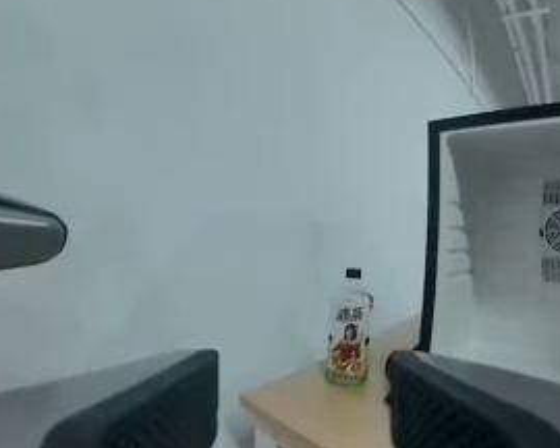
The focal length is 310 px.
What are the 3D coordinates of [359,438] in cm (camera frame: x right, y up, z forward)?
(11.1, -31.2, 40.2)

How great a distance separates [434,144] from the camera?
0.464m

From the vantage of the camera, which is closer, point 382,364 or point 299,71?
point 382,364

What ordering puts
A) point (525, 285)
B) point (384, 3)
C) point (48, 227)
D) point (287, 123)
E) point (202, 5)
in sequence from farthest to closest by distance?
point (384, 3)
point (287, 123)
point (202, 5)
point (525, 285)
point (48, 227)

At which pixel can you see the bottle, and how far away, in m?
[349,337], 0.556 m

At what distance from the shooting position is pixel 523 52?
7.182 ft

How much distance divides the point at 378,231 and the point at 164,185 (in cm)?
78.1

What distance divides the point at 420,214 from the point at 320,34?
0.903 metres

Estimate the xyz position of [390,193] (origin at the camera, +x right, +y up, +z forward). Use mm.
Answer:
(427, 113, 1159)

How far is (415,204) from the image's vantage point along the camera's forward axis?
1.319 m

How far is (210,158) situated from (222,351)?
418 millimetres

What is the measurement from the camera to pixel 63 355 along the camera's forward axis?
1.498ft

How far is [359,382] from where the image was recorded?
560mm

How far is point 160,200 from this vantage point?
0.571 m

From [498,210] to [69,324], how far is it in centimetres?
82.3

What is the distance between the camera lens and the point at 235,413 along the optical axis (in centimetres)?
69.2

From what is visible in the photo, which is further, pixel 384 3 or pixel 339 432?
pixel 384 3

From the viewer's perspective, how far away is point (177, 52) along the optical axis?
1.868 feet
